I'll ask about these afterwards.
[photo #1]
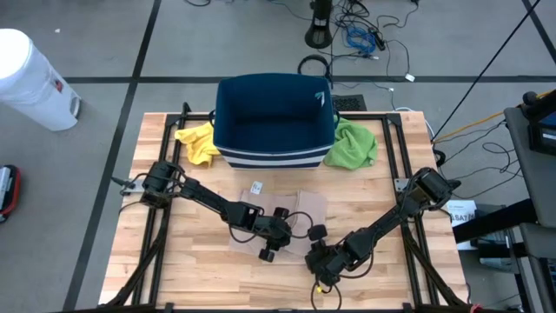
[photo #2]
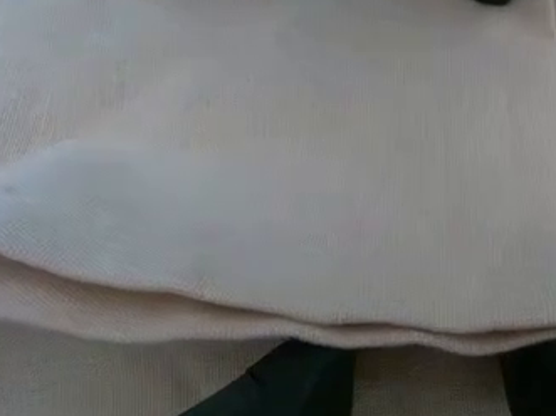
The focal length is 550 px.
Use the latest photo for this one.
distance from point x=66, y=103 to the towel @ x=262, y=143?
about 4.8 centimeters

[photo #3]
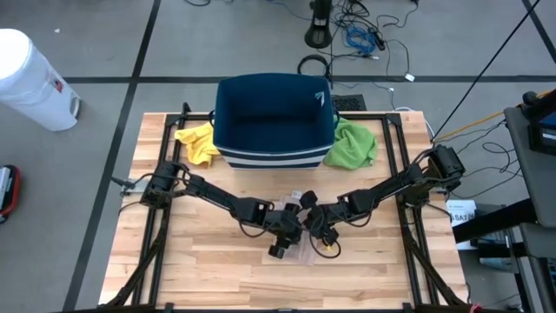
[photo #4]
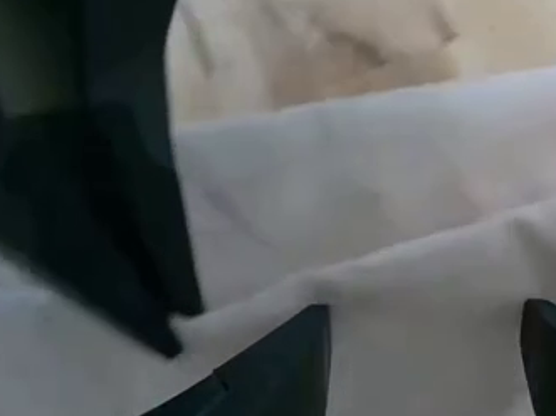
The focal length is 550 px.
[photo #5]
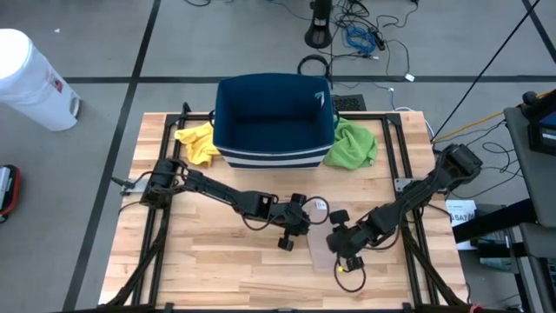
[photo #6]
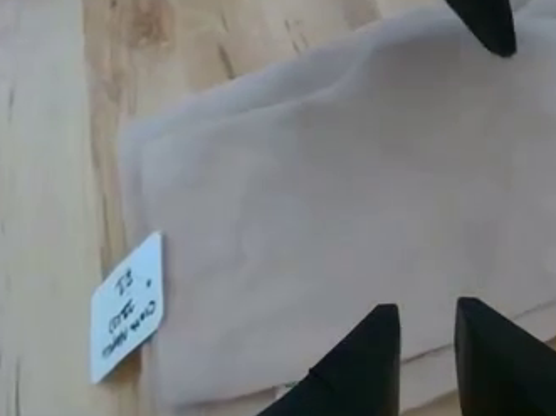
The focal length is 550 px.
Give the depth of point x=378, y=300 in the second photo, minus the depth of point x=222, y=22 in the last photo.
-16.7 centimeters

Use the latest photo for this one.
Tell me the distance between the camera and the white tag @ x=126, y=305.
about 20.9 centimeters

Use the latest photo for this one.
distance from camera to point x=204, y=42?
about 26.0 centimeters

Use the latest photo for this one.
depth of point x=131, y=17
about 28.5 centimeters

